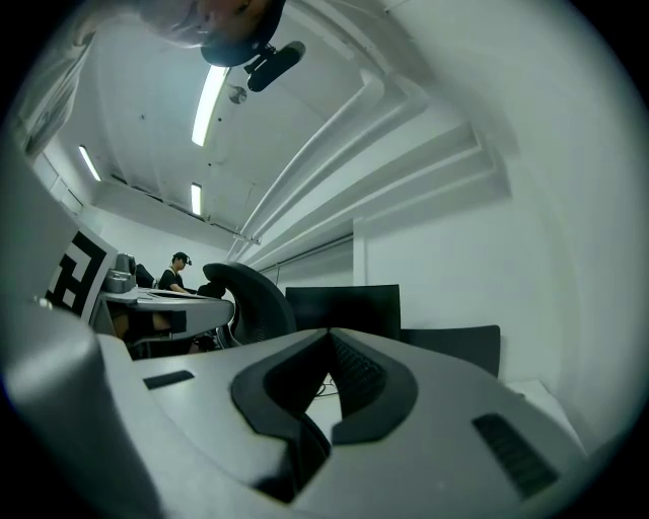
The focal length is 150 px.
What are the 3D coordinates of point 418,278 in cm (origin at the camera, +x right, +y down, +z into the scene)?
(45.9, 11.7, 70.1)

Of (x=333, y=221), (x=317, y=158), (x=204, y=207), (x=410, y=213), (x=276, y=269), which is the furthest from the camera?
(x=204, y=207)

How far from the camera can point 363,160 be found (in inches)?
39.44

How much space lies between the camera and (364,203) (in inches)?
41.52

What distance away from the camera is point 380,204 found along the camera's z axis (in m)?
0.968

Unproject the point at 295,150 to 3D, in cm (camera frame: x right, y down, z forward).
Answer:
(-44.0, -146.2, 186.9)

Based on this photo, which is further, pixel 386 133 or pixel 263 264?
pixel 263 264

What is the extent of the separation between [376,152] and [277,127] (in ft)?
4.916

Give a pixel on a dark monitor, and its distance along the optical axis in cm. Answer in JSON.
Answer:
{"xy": [350, 307], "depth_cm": 69.4}

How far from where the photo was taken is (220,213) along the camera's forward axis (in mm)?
3448

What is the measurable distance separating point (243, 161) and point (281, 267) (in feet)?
6.090

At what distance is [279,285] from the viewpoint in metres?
2.211

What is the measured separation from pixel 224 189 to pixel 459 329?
3.864 metres

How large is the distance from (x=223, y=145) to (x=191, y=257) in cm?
306.7

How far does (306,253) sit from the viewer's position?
1.786 m

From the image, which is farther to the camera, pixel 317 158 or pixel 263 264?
pixel 263 264

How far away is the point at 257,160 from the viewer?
2.080 meters

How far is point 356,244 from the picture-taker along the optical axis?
1039mm

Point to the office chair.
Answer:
[247,303]
